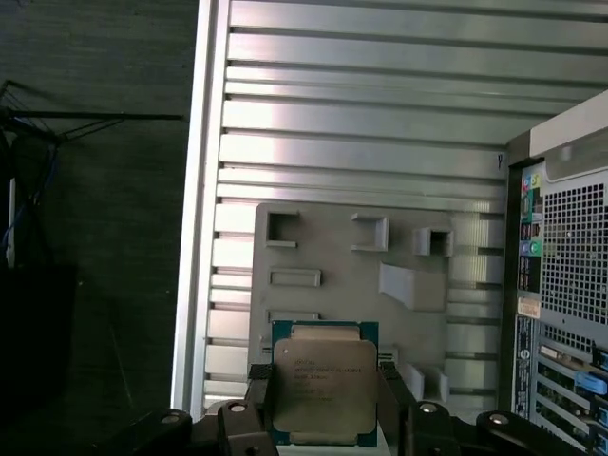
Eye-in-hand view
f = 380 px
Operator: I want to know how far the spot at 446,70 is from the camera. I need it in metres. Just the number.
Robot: 0.433
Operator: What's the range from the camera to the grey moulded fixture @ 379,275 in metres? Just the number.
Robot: 0.419
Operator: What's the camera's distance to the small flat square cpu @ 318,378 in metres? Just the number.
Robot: 0.153
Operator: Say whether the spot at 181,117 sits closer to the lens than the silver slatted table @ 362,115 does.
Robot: No.
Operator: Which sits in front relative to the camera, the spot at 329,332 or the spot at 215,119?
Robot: spot at 329,332
